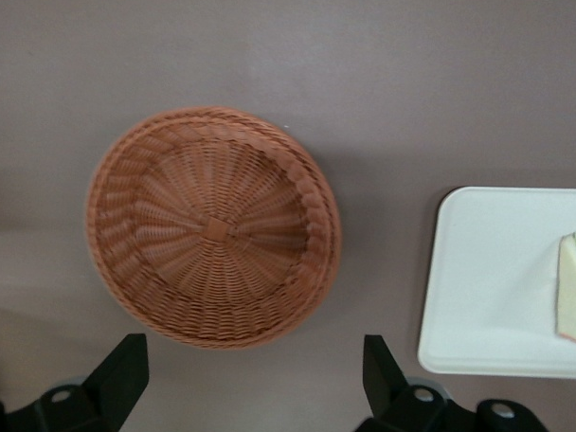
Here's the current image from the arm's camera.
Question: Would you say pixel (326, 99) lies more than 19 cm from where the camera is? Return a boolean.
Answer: True

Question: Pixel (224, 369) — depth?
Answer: 53.2 cm

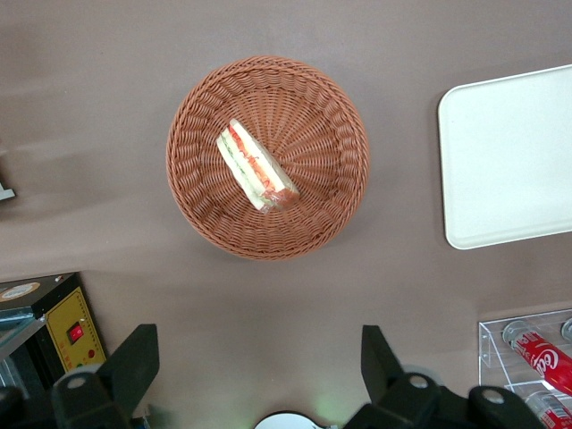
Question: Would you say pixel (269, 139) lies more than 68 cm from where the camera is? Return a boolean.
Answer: False

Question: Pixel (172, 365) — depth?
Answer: 66.2 cm

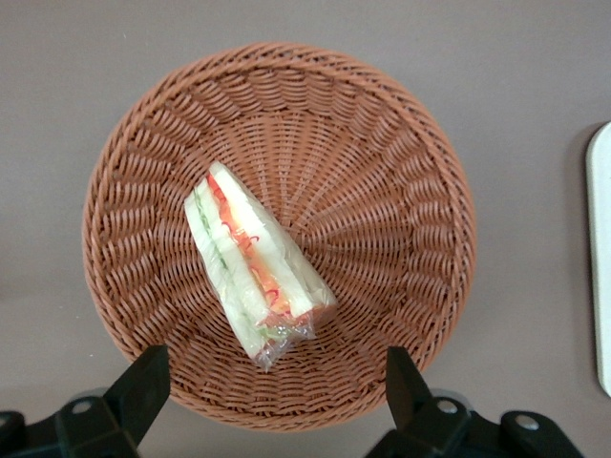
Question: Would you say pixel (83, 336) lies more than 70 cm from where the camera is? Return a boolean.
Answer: False

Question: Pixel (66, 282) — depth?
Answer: 33.4 cm

